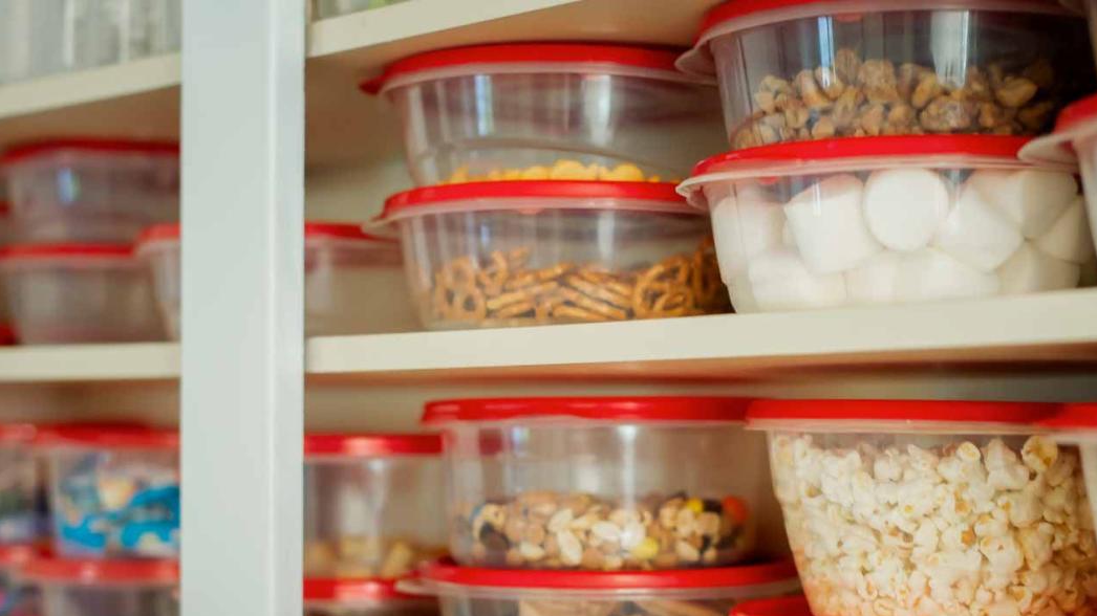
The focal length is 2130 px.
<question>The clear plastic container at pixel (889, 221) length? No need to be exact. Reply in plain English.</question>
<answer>It's about 185 mm long.</answer>
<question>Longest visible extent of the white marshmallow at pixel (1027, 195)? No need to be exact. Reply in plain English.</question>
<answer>My estimate is 47 mm.</answer>
